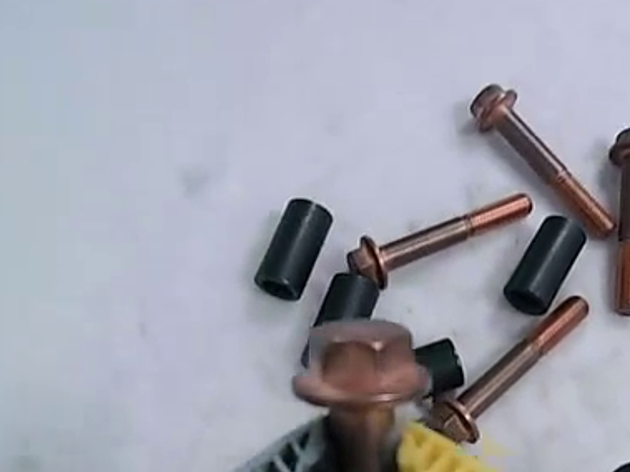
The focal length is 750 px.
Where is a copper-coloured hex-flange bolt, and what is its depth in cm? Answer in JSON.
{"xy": [492, 105], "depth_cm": 27.8}
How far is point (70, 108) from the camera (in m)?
0.280
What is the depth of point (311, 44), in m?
0.294
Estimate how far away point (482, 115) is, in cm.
28.0
